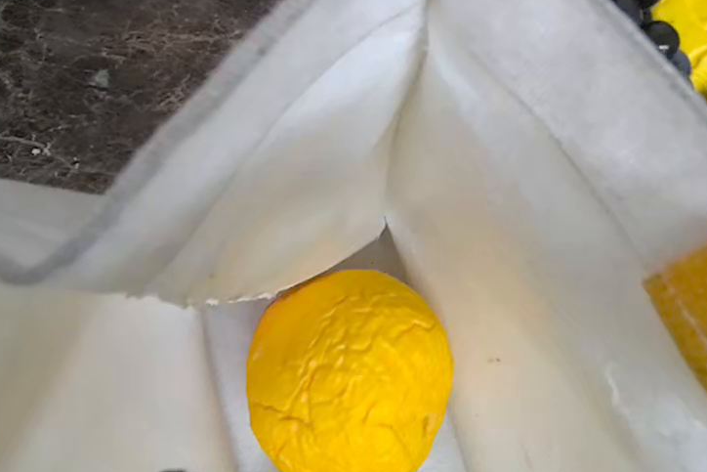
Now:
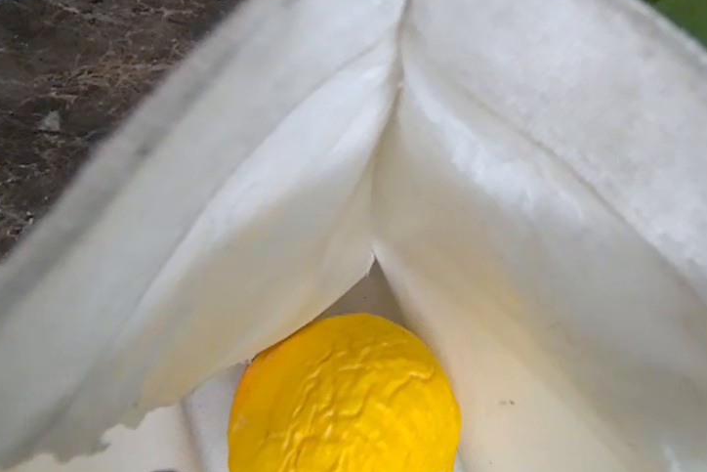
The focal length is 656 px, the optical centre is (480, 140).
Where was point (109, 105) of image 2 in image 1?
[155, 68]
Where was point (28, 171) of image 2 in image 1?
[77, 121]
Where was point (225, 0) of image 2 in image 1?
out of view
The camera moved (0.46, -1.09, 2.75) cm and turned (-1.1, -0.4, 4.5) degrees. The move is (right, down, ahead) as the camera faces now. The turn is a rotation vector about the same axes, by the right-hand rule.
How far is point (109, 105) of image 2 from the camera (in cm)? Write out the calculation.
Same point in image 1: (155, 68)
Lens distortion: small
Without the rotation = (155, 68) rotated by (1.1, 0.4, -4.5) degrees = (155, 81)
Shift in x = 155 - 109 = 46 px
Pixels from centre = 155 - 480 = -325 px
Depth = (focal length · move right - pixels from centre · move ahead) / shift = (656 · 0.46 - (-325) · 2.75) / 46 = (301.76 - (-893.75)) / 46 = 1195.51 / 46 = 26.0 cm
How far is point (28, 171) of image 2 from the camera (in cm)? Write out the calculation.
Same point in image 1: (77, 121)
Lens distortion: small
Without the rotation = (77, 121) rotated by (1.1, 0.4, -4.5) degrees = (82, 140)
Shift in x = 82 - 28 = 54 px
Pixels from centre = 82 - 480 = -398 px
Depth = (focal length · move right - pixels from centre · move ahead) / shift = (656 · 0.46 - (-398) · 2.75) / 54 = (301.76 - (-1094.5)) / 54 = 1396.26 / 54 = 25.9 cm
